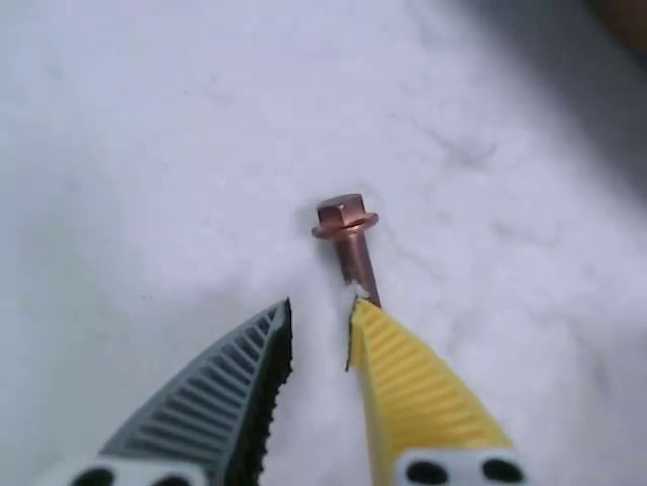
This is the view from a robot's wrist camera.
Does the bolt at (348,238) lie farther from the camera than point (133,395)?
No

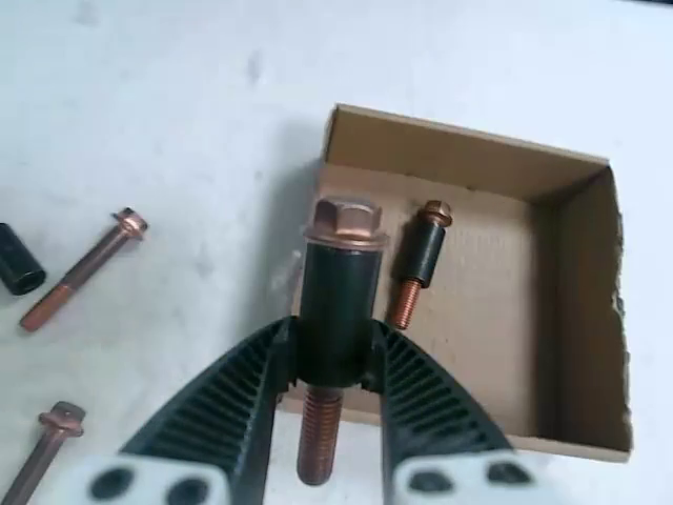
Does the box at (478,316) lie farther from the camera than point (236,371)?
Yes

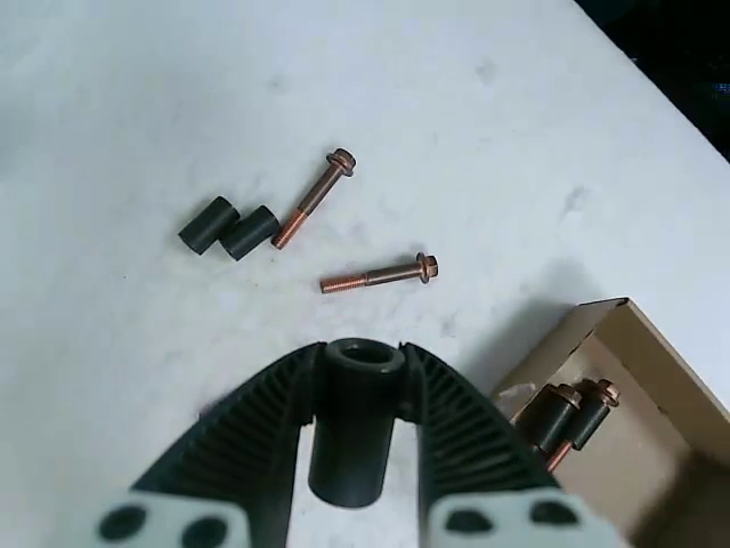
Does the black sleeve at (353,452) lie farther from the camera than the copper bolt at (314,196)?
No

